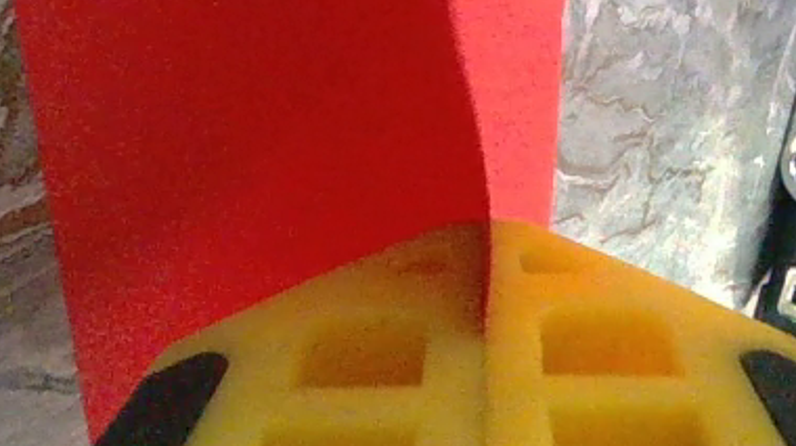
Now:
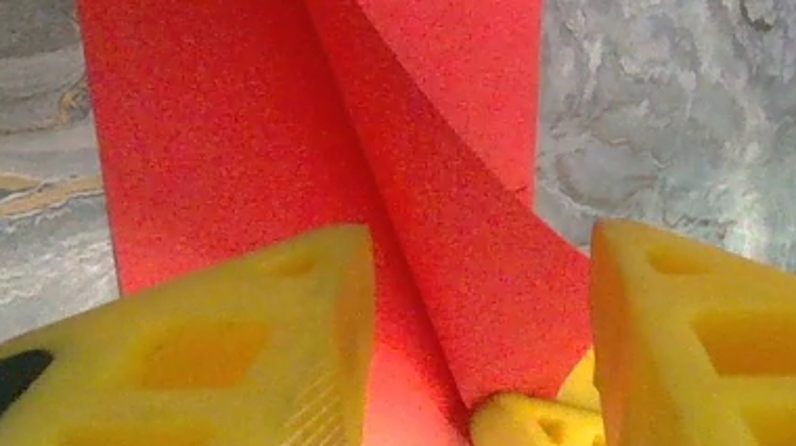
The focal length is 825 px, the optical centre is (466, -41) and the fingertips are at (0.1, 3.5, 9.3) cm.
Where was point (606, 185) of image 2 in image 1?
[595, 150]
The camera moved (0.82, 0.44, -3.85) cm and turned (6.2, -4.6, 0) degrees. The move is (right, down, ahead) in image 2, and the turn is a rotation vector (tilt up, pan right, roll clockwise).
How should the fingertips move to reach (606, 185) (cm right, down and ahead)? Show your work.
Same point in image 1: (595, 150)
Lens distortion: small
Corrected for the turn = (595, 150) rotated by (-6.2, 4.6, 0) degrees = (669, 251)
Disparity in y = 251 - 185 = 66 px
Pixels from centre = 251 - (-41) = 292 px
Depth = (focal length * move down - pixels from centre * move ahead) / disparity = (825 * 0.44 - 292 * (-3.85)) / 66 = (363 - (-1124.2)) / 66 = 1487.2 / 66 = 22.5 cm
Right of the camera = (x - centre x) * depth / focal length = (606 - 466) * 22.5 / 825 = 3.8 cm
Down from the camera = (y - centre y) * depth / focal length = (185 - (-41)) * 22.5 / 825 = 6.2 cm
From the fingertips = (right, down, depth) - fingertips = (3.8, 6.2, 22.5) - (0.1, 3.5, 9.3) = (3.7, 2.7, 13.2) cm
Would the fingertips close on that exact spot? no
